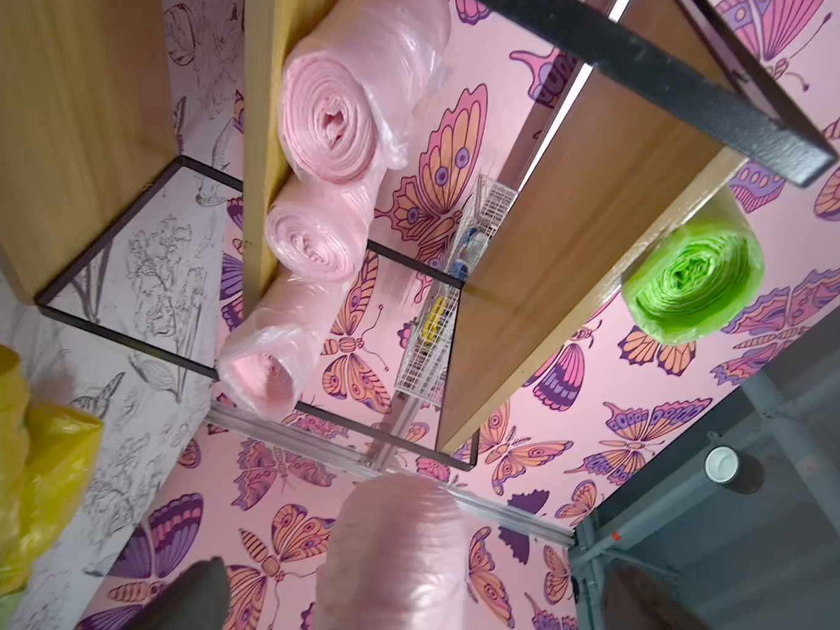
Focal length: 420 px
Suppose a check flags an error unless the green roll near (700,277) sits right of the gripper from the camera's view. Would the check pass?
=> yes
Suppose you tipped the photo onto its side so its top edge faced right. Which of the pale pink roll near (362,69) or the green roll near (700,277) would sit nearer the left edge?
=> the green roll
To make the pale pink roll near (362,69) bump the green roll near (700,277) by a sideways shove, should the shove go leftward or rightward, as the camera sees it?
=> rightward
